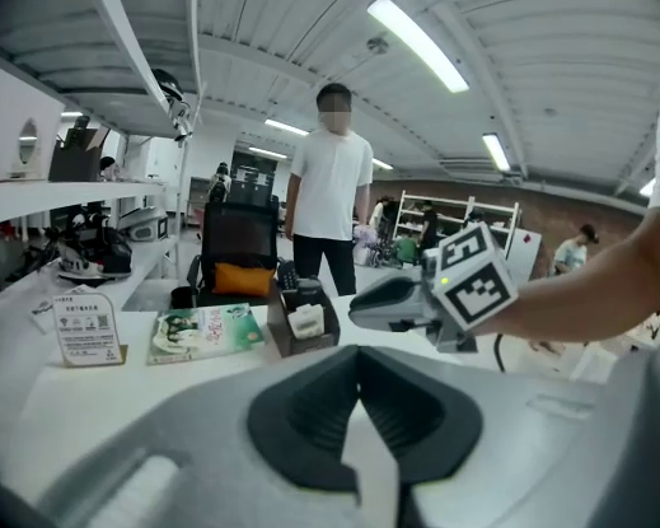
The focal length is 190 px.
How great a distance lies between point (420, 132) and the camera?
2926 mm

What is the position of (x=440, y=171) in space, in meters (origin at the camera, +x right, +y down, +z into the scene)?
(2.802, -2.372, 4.085)

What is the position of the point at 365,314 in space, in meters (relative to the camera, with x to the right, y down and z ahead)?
(0.044, 0.064, 0.233)

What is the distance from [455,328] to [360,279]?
3.00 m

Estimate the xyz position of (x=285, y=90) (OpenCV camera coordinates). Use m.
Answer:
(-0.818, -2.844, 2.472)

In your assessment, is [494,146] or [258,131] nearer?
[494,146]

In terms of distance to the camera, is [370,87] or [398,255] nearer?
[370,87]

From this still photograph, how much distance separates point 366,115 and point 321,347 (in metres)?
3.35

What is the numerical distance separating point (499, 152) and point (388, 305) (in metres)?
3.38

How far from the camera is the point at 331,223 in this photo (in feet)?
3.72

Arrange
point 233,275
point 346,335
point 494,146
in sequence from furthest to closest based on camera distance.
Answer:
1. point 494,146
2. point 233,275
3. point 346,335

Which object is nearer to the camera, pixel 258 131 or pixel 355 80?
pixel 355 80

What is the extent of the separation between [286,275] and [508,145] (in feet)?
13.28

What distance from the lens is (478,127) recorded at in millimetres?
2040

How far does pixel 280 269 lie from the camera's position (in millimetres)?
370

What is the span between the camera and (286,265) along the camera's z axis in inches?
14.98

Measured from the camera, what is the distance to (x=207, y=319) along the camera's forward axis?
38.1 centimetres

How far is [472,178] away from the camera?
351.6 cm

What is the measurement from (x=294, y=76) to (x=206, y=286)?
2.64 meters

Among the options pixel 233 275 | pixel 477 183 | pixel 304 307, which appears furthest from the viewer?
pixel 477 183

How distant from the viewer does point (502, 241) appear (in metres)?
2.96

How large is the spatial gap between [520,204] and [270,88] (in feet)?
17.52

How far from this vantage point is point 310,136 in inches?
39.04
